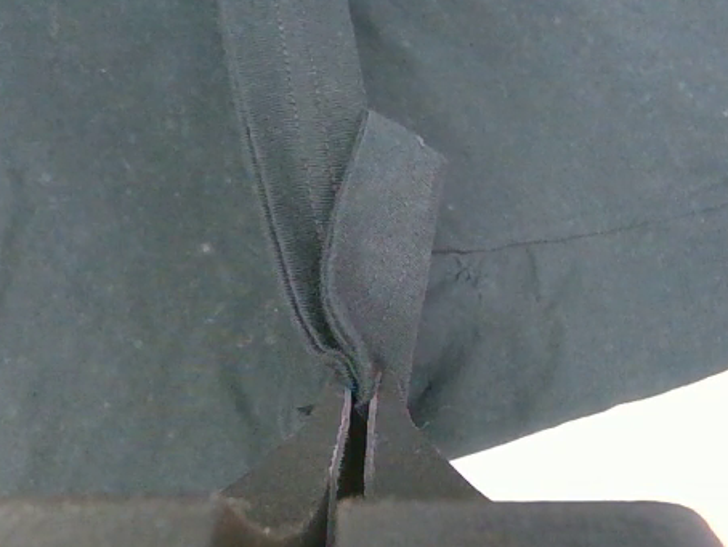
range to the spot at pixel [129, 79] (cm): 22
closest to lens, the spot at pixel [403, 275] or the spot at pixel [594, 283]: spot at pixel [403, 275]
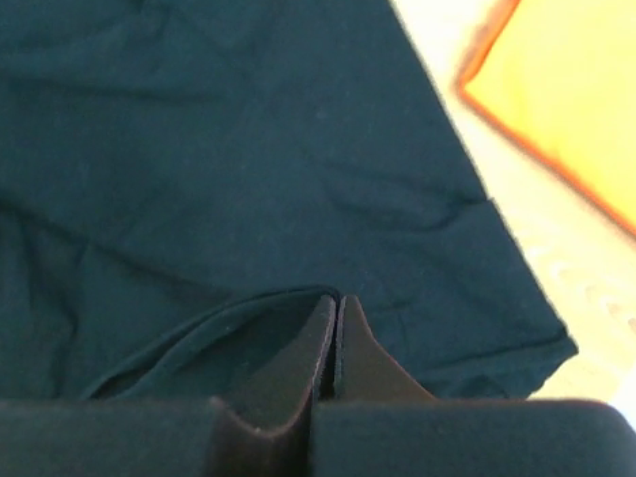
range to the spot at pixel [53, 171] (cm): 24
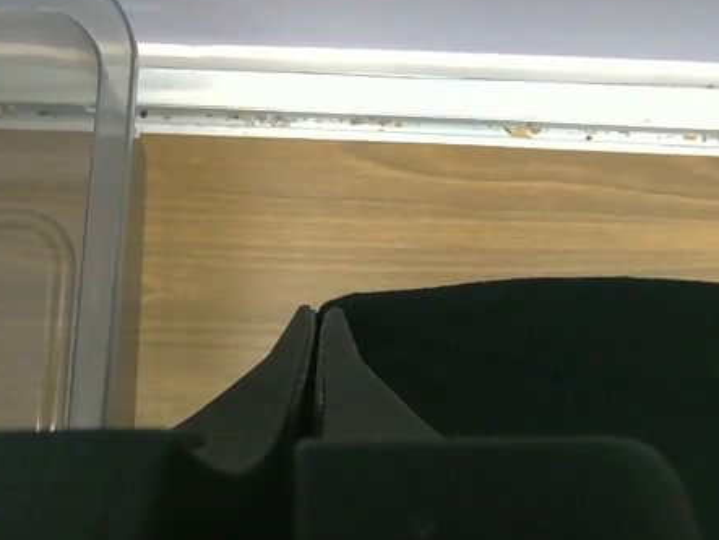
range to the spot at pixel [219, 146] (cm): 28
